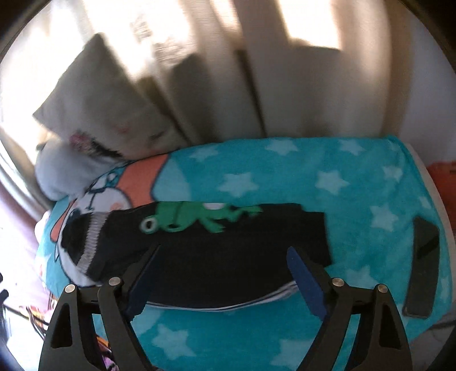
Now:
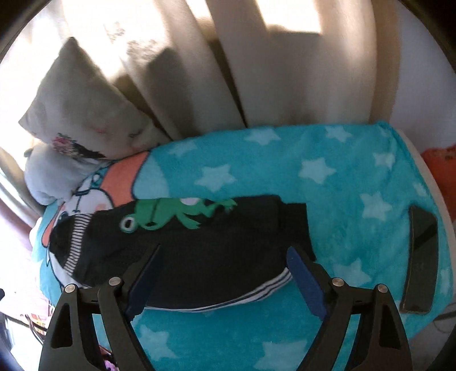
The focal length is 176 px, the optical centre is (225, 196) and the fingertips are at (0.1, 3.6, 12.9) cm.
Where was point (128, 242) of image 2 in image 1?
[148, 243]
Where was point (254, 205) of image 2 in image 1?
[276, 212]
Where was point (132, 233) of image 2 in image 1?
[152, 234]
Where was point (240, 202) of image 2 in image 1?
[265, 209]
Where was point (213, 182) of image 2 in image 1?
[236, 188]
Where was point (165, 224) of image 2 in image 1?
[188, 226]
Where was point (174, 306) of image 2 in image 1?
[195, 305]
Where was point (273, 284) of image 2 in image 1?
[294, 284]
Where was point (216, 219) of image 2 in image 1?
[241, 223]
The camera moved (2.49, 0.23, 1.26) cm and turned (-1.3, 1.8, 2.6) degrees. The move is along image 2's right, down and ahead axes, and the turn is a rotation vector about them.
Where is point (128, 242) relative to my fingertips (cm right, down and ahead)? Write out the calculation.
Same point in image 1: (148, 243)
Lens distortion: too large to triangulate
Depth by eye: about 22.5 cm
Right of the camera: about -14.3 cm
Down from the camera: about 6.8 cm
From the fingertips = (right, down, depth) - fingertips = (-14.3, 6.8, 22.5) - (0.1, 3.6, 12.9) = (-14.4, 3.2, 9.6) cm
Is that point where the fingertips would close? no
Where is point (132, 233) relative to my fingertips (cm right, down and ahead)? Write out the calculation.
Same point in image 1: (152, 234)
Lens distortion: too large to triangulate
Depth by eye: about 23.2 cm
Right of the camera: about -13.8 cm
Down from the camera: about 5.5 cm
From the fingertips = (right, down, depth) - fingertips = (-13.8, 5.5, 23.2) - (0.1, 3.6, 12.9) = (-13.9, 1.9, 10.3) cm
Is that point where the fingertips would close? no
